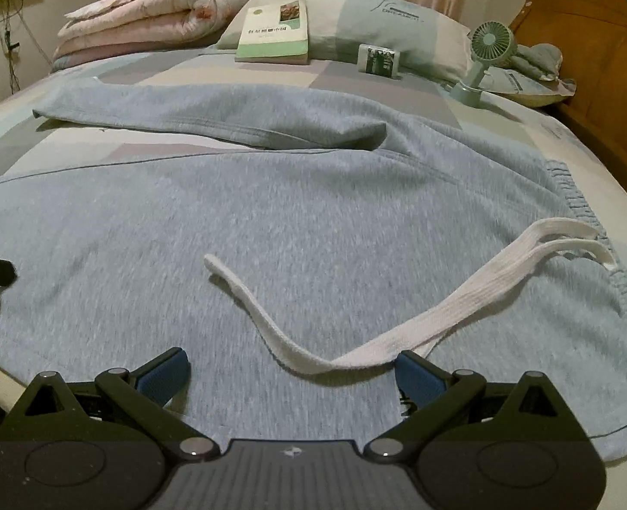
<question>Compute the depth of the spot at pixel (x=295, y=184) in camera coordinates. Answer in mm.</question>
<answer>237</answer>
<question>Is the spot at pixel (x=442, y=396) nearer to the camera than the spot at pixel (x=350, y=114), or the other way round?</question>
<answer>spot at pixel (x=442, y=396)</answer>
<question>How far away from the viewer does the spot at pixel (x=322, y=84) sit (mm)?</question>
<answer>493</answer>
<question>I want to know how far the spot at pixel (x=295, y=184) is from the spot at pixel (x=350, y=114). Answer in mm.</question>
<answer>92</answer>
